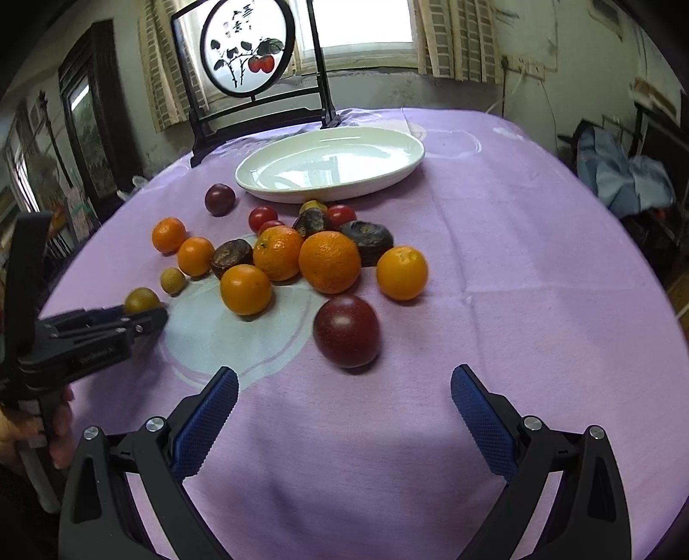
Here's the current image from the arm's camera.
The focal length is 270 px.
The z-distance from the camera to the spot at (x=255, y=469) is 4.5 inches.
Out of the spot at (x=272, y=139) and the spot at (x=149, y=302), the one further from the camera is the spot at (x=272, y=139).
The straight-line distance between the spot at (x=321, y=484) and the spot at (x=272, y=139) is 24.2 inches.
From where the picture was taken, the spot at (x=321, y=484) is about 4.3 inches away.
